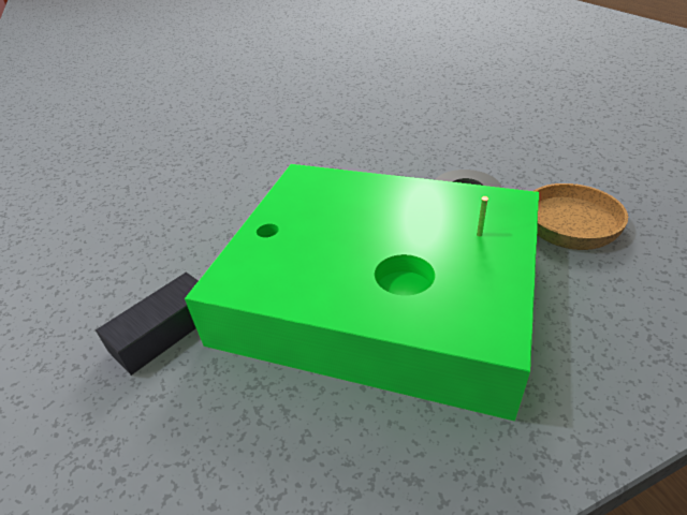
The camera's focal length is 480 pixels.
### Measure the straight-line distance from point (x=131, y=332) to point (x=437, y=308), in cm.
21.0 cm

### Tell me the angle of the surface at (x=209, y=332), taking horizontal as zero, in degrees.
90 degrees

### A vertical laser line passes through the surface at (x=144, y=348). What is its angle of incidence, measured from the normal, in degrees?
90 degrees

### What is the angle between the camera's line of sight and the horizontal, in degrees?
41 degrees

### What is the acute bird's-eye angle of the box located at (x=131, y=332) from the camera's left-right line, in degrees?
48 degrees

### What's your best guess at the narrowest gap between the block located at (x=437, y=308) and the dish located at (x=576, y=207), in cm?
0.7 cm

